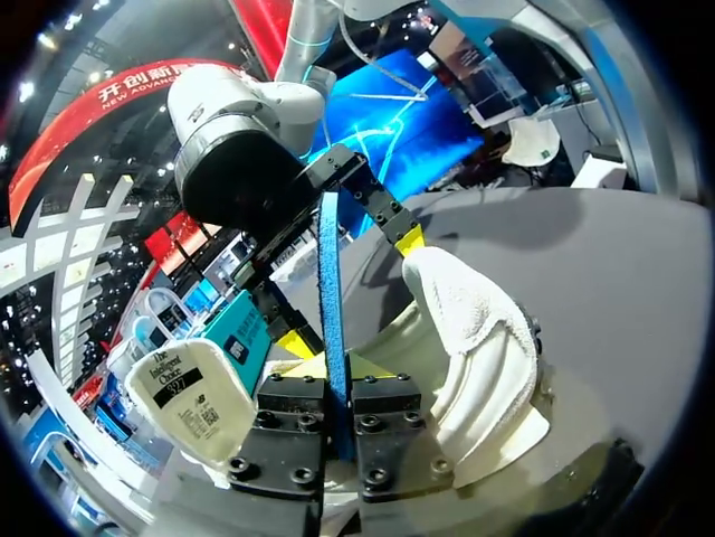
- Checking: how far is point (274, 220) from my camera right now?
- 0.162 m
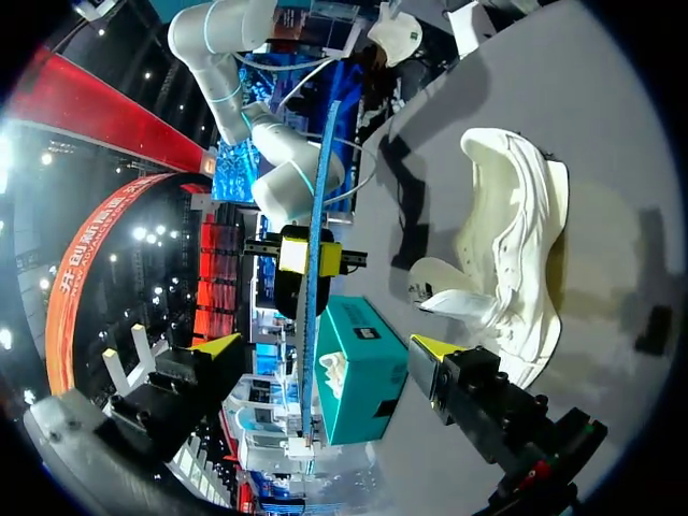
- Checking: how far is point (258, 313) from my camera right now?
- 6.352 m
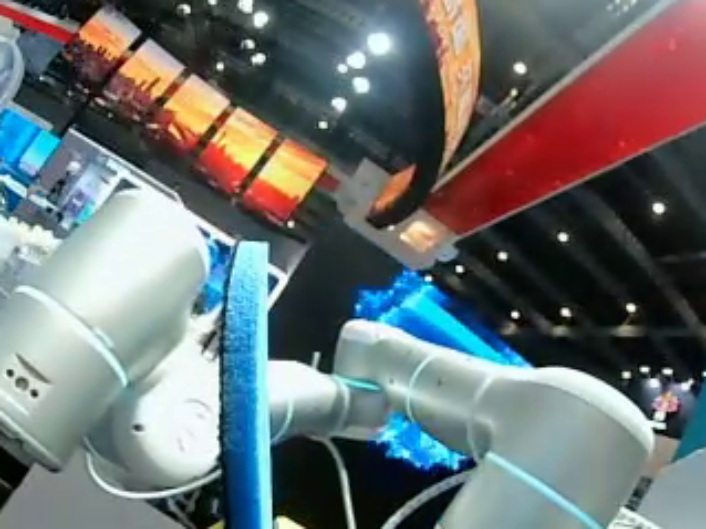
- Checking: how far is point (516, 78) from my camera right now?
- 4.824 m
